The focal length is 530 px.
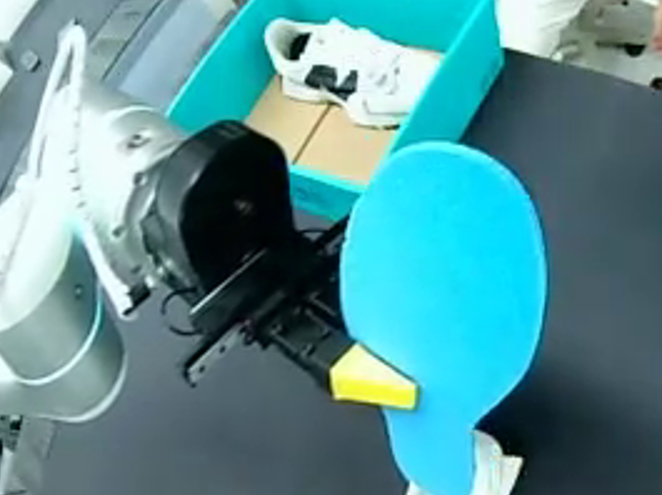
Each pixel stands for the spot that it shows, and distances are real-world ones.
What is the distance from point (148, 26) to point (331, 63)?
2.535 ft

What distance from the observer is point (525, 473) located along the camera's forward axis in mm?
481

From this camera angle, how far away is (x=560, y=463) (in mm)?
468

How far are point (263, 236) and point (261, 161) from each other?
0.142ft

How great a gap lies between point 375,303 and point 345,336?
0.04m

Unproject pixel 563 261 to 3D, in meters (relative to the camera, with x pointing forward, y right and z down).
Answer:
(0.545, 0.258, 0.012)

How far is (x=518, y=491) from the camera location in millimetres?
477

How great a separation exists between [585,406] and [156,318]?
24.15 inches

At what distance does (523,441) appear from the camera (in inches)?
19.44

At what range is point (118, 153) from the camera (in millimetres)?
316

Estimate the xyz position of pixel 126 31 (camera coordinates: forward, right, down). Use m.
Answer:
(1.205, -0.569, -0.547)

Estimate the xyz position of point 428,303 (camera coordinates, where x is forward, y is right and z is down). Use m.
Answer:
(0.195, 0.037, 0.021)

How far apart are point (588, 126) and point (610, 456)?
1.330 ft

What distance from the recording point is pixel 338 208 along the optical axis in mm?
615

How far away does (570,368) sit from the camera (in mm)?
499

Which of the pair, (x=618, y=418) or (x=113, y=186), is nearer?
(x=113, y=186)

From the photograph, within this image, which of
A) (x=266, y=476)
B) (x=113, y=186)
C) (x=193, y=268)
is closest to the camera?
(x=193, y=268)

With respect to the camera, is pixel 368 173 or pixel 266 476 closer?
pixel 266 476

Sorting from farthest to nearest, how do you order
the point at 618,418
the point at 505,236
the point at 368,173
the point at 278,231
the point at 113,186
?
the point at 368,173
the point at 618,418
the point at 113,186
the point at 278,231
the point at 505,236

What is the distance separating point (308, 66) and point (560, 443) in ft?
1.87

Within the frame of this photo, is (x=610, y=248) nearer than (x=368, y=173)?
Yes

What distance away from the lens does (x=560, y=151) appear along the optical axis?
0.60 metres

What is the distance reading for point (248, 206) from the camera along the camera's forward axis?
0.863 feet
